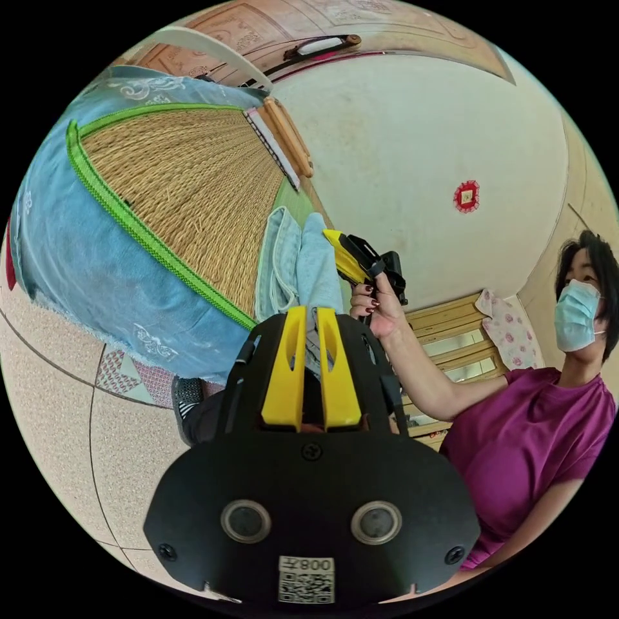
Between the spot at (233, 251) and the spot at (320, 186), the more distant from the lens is the spot at (320, 186).
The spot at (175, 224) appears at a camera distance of fifteen centimetres.
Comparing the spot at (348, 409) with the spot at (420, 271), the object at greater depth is the spot at (420, 271).
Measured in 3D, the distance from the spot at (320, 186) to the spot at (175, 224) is one hundred twenty-seven centimetres.
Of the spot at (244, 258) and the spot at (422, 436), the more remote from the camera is the spot at (422, 436).
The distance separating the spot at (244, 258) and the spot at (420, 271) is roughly two hundred eleven centimetres.
